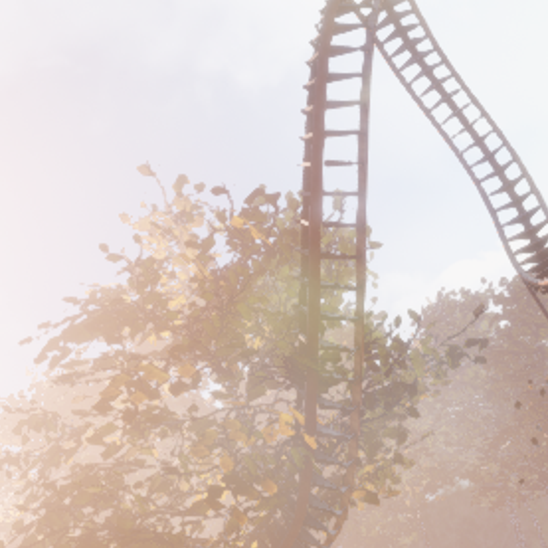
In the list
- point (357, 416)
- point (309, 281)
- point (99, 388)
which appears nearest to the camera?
point (309, 281)

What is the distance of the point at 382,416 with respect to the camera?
22.5 metres

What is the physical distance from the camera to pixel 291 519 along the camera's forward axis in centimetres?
2316

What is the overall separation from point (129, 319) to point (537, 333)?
57.5m

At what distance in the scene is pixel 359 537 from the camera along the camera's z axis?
69692 millimetres

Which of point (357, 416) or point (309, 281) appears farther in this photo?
point (357, 416)

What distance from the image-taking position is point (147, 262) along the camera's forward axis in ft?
73.0

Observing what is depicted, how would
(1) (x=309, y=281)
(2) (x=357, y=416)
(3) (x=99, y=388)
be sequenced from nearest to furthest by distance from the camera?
1. (1) (x=309, y=281)
2. (2) (x=357, y=416)
3. (3) (x=99, y=388)

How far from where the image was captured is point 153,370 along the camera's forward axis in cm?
2027

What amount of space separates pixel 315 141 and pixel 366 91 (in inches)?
85.4

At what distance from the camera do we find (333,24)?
18.5 meters

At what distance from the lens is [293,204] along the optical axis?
84.1 ft

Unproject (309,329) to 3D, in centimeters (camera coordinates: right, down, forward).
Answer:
(117, 143, 1912)

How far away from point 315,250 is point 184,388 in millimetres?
6362

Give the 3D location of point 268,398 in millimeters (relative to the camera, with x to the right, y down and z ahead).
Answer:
(29, 12231, 71621)

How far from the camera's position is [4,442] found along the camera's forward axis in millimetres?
53127

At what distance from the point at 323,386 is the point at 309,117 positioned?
8.27 metres

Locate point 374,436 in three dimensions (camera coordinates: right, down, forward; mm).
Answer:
(3574, 5186, 22578)

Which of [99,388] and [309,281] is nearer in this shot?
[309,281]

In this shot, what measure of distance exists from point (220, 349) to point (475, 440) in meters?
68.5

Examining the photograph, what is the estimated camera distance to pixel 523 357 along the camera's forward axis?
239ft

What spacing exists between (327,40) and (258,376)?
10178mm
